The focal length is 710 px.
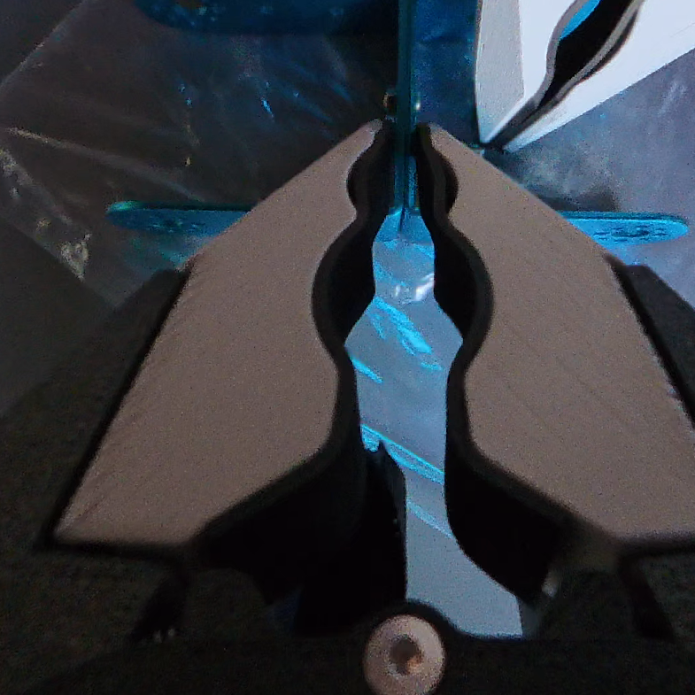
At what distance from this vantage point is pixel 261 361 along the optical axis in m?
0.084

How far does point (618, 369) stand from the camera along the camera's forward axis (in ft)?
0.263

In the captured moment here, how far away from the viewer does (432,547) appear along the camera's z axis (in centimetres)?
16.8

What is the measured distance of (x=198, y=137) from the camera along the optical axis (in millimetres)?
174

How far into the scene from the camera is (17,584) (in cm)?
6.8

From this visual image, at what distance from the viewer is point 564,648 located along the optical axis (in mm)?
57

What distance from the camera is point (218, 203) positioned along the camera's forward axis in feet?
0.568
